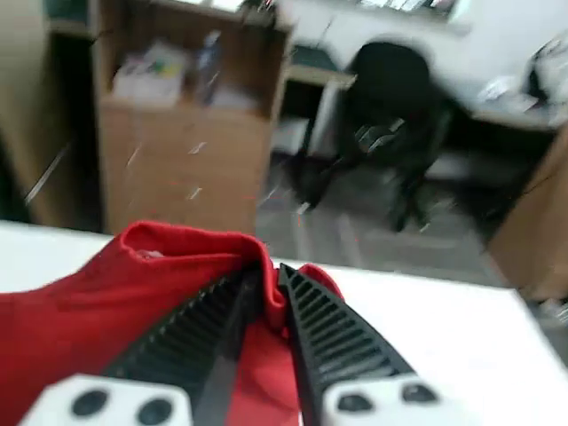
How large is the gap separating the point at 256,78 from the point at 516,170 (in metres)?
1.95

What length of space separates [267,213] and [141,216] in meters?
0.71

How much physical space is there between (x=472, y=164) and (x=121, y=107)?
7.238 ft

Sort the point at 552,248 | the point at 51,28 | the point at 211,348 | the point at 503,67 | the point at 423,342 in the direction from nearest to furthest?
the point at 211,348 → the point at 423,342 → the point at 51,28 → the point at 552,248 → the point at 503,67

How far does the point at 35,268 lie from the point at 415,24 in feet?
7.48

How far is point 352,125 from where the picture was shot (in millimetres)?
2071

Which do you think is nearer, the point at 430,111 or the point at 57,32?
the point at 57,32

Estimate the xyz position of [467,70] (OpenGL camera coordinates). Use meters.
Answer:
(1.027, 0.844, -2.376)

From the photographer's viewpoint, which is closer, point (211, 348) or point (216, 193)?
point (211, 348)

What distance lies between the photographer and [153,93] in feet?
4.97

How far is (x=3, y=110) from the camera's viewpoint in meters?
1.16

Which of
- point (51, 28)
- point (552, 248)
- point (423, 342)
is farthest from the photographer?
point (552, 248)

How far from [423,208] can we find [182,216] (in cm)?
150.0

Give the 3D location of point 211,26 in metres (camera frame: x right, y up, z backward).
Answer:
(-0.327, 0.748, -1.606)

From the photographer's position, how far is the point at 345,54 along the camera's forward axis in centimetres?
229.3

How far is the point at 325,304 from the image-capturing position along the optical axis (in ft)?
0.36

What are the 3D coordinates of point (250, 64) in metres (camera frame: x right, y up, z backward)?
(-0.182, 0.633, -1.703)

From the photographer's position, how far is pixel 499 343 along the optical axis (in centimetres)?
56.5

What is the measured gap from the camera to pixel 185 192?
1.68 m

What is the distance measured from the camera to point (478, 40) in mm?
2282

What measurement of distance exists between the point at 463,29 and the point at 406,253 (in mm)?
1290

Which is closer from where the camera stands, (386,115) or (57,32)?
(57,32)

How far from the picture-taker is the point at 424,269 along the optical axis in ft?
6.92
